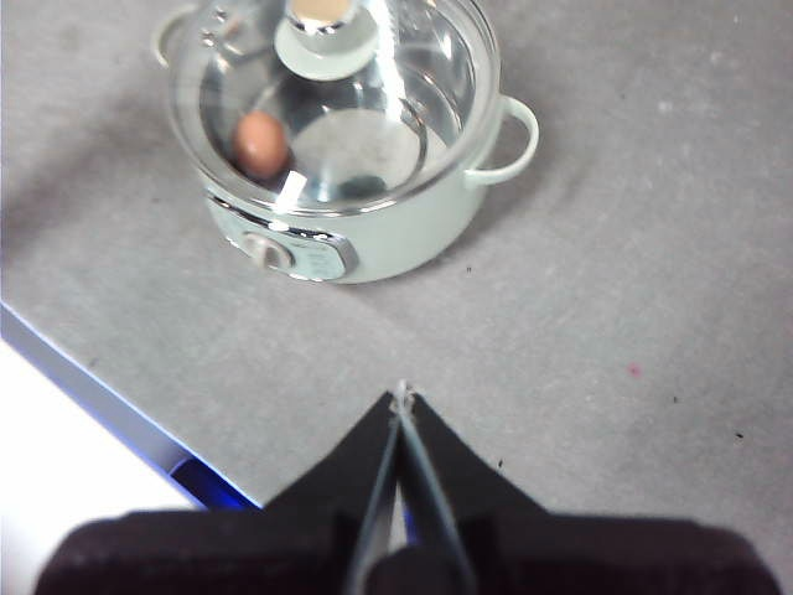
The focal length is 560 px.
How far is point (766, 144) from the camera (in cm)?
52.0
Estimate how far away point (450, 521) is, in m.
0.077
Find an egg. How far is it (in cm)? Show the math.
Pixel: (259, 145)
Edges: (260, 112), (260, 177)
Size in pixels = 177 - 112 = 65 px
Physical size: about 5.4 cm
Depth = focal length * physical size / size in pixels = 560 * 5.4 / 65 = 46.5 cm
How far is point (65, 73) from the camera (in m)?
0.576
